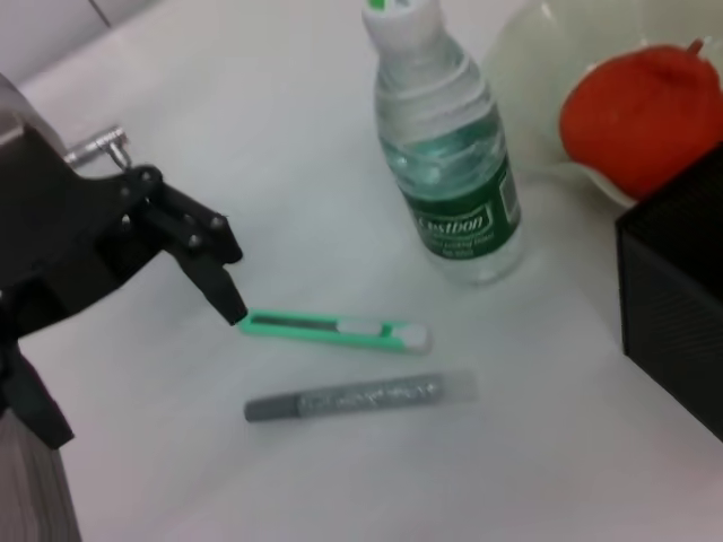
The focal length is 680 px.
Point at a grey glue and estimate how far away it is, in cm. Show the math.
Position in the image: (349, 398)
Endpoints: (245, 409), (475, 384)
Size in the image = √((475 - 245)² + (409 - 384)²) = 231 px
Actual size ≈ 12.9 cm
Depth = focal length · actual size / size in the image = 680 · 12.9 / 231 = 38.0 cm
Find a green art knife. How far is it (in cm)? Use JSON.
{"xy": [333, 331], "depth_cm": 40.1}
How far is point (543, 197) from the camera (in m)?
0.419
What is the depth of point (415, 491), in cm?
33.7
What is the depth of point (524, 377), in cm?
35.4
